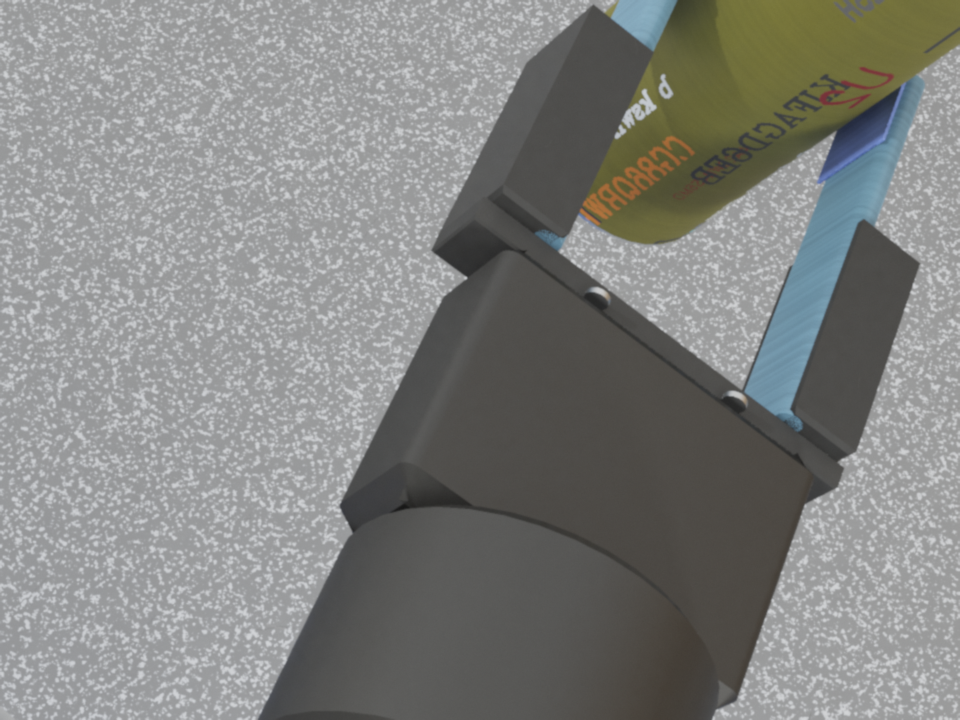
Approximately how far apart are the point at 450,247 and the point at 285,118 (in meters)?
1.45

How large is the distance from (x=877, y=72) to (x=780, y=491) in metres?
0.10

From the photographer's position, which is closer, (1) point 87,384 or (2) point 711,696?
(2) point 711,696

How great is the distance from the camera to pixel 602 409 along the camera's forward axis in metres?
0.42

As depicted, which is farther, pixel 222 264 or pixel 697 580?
pixel 222 264

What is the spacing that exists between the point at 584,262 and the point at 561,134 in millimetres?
1380

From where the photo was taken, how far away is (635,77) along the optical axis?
0.46m

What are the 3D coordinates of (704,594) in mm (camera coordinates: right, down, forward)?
(40, 42, 419)

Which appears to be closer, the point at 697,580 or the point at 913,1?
the point at 697,580

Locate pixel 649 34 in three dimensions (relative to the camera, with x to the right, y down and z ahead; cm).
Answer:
(3.4, -6.5, 46.9)

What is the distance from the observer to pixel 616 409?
1.393 ft

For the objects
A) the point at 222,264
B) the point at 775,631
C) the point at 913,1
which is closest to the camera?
the point at 913,1

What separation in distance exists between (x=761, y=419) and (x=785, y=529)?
0.081ft

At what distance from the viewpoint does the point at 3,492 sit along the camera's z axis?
165.0 centimetres

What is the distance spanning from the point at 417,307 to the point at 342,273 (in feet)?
0.21

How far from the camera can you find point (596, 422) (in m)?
0.42

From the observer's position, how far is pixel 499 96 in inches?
75.24

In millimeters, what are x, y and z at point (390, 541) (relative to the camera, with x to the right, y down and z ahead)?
(-15, 30, 390)

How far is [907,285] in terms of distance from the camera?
1.572 feet

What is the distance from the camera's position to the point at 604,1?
78.14 inches

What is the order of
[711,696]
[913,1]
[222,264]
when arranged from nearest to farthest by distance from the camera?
[711,696] → [913,1] → [222,264]

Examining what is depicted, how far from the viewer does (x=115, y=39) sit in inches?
74.87

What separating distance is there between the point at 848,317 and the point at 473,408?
0.317 feet
